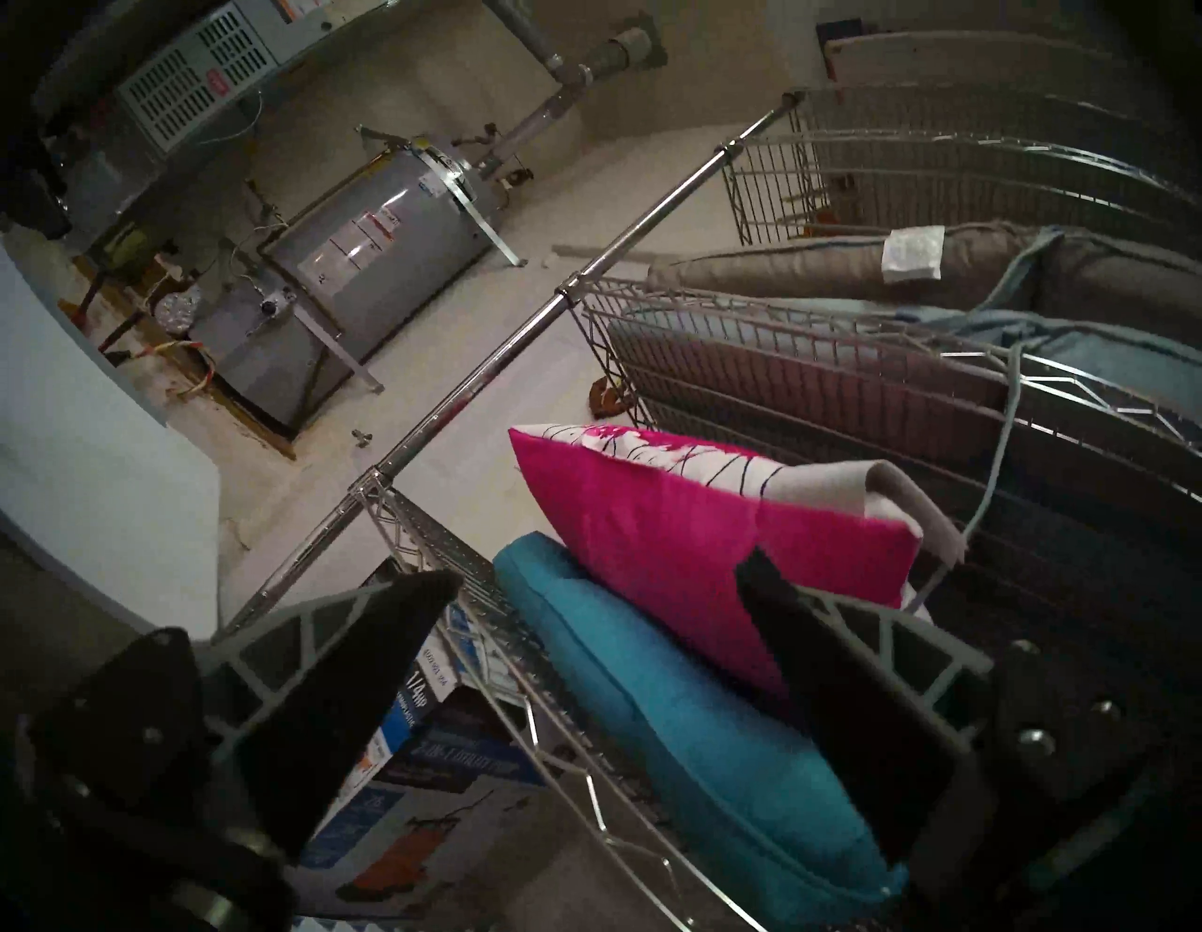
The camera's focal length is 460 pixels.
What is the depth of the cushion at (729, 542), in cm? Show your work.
True size ≈ 14.8 cm
Opposite edges: (713, 662), (742, 450)
Apparent size = √((742 - 713)² + (662 - 450)²) = 214 px
Depth = focal length × true size / apparent size = 460 × 14.8 / 214 = 31.8 cm
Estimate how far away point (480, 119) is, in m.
2.335
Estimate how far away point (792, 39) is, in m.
0.702
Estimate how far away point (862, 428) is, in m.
0.429
